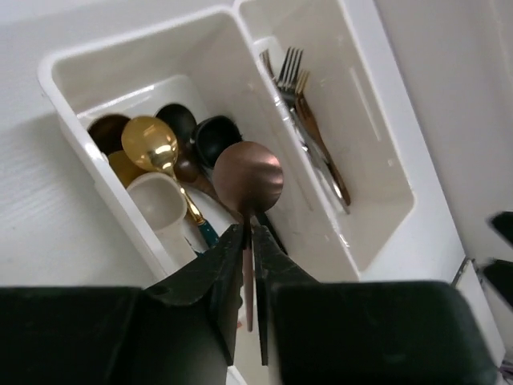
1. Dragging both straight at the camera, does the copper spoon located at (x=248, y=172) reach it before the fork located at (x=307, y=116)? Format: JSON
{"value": "yes"}
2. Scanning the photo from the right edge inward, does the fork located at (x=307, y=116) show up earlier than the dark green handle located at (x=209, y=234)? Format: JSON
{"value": "yes"}
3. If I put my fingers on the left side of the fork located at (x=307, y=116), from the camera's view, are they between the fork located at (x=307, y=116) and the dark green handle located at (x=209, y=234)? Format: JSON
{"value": "yes"}
